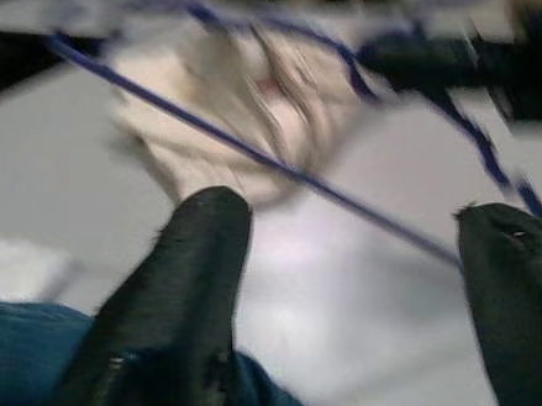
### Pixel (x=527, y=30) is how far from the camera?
Approximately 216 millimeters.

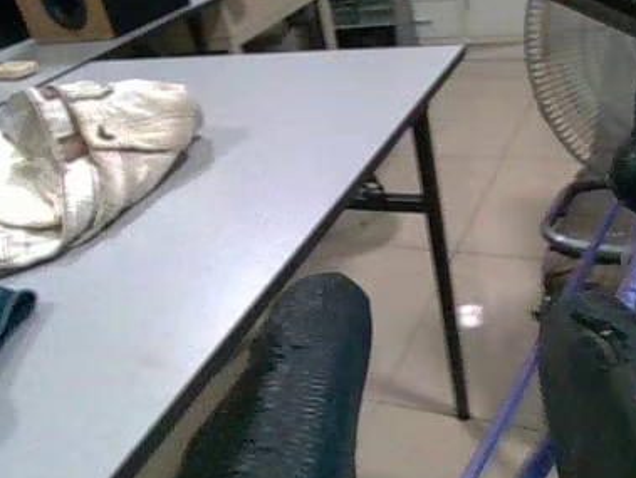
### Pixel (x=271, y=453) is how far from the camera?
Approximately 62 millimeters.

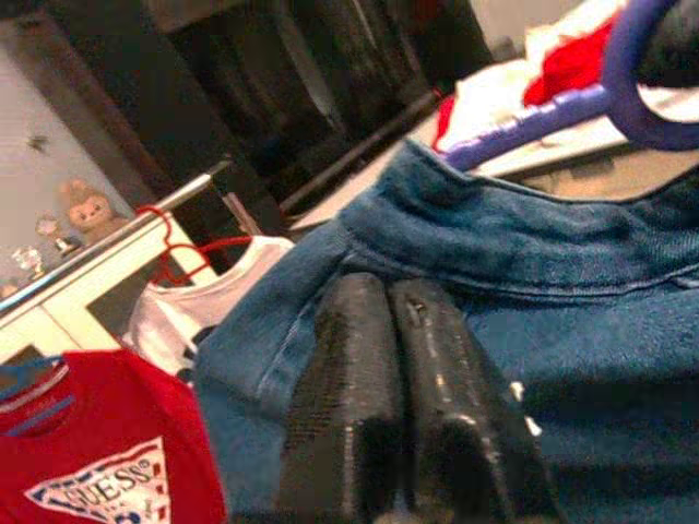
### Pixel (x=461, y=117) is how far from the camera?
Approximately 680 millimeters.

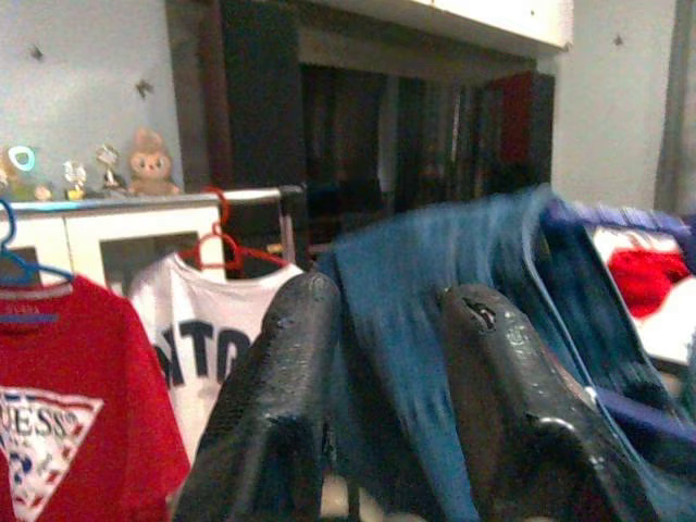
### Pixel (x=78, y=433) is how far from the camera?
Approximately 548 millimeters.

